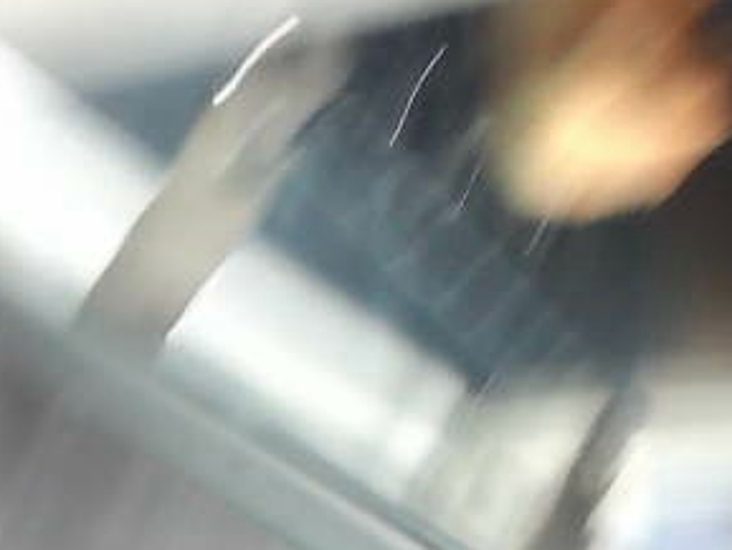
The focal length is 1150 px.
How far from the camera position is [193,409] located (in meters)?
0.120

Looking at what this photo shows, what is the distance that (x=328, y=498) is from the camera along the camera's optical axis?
0.113m

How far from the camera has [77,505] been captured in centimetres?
28.6

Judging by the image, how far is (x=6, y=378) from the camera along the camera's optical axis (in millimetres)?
267

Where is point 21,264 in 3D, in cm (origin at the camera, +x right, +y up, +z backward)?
(-4.7, 0.1, -16.1)

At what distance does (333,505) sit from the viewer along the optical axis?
0.367ft

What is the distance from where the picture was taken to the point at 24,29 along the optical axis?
0.457ft

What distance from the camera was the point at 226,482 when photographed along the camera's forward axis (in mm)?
116

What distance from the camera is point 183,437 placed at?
0.119 m

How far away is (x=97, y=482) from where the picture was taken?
29.6cm
